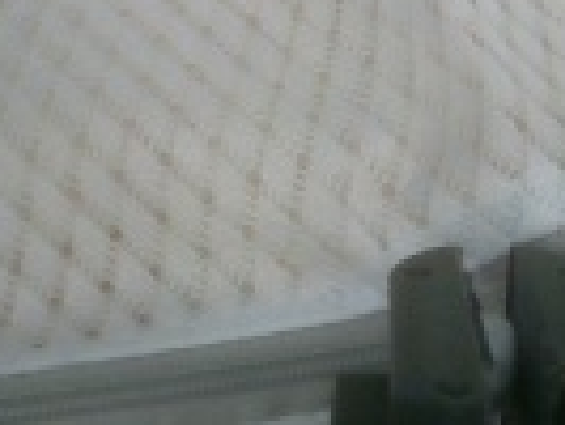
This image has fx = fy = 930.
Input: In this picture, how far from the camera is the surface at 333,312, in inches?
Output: 5.0 in.
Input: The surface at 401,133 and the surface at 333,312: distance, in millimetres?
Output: Roughly 35 mm.
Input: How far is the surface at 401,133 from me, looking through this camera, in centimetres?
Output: Close to 14.6 cm.
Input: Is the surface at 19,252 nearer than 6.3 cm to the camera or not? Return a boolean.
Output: false
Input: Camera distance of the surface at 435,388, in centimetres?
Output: The camera is 7.4 cm from the surface at 435,388.
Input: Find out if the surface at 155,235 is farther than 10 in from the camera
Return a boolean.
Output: false
